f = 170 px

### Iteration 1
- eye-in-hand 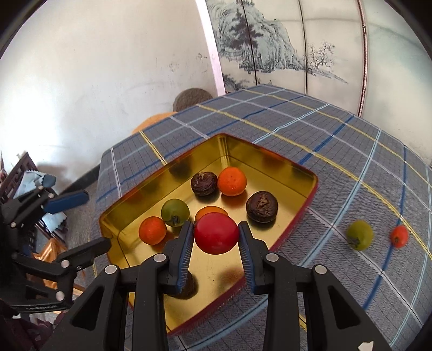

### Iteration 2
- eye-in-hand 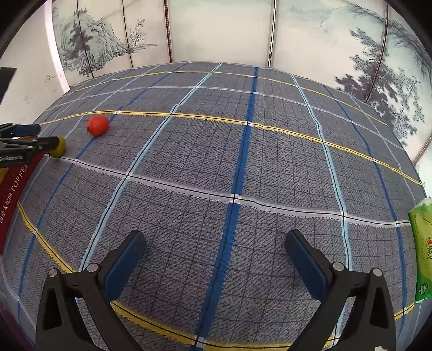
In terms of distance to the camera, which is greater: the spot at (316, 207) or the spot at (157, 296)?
The spot at (316, 207) is deeper.
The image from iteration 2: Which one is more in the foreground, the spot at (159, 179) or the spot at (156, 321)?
The spot at (156, 321) is the nearer one.
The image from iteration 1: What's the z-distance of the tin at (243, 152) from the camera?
255 millimeters, roughly.
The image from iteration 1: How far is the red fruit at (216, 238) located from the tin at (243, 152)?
Approximately 177 millimeters.
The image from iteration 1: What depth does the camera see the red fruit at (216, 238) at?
Its depth is about 106 millimeters.
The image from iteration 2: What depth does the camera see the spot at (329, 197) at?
131 millimeters.
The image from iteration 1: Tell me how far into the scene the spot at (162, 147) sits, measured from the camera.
It's about 370 millimeters away.
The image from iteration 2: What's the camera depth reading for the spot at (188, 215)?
It's about 124 millimeters away.
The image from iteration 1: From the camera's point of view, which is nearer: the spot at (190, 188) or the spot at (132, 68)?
The spot at (190, 188) is nearer.
